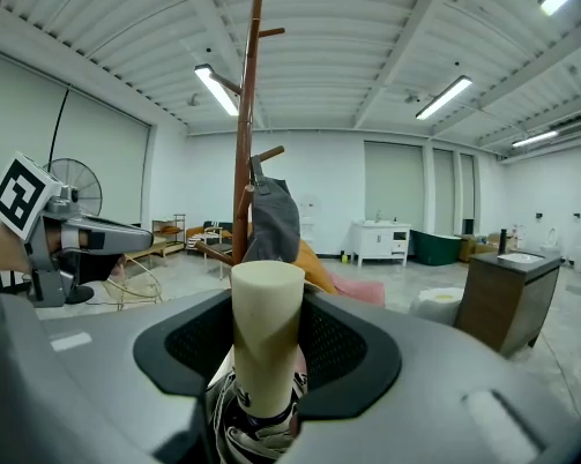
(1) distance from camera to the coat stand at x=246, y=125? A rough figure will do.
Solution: 32 centimeters.
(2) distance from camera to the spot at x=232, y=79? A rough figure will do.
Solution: 174 centimeters.
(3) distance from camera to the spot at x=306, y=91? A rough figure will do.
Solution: 219 centimeters.
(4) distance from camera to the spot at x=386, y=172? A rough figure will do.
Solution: 328 centimeters.
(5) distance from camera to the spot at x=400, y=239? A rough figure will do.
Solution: 306 centimeters.
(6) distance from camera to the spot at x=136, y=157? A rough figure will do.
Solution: 222 centimeters.
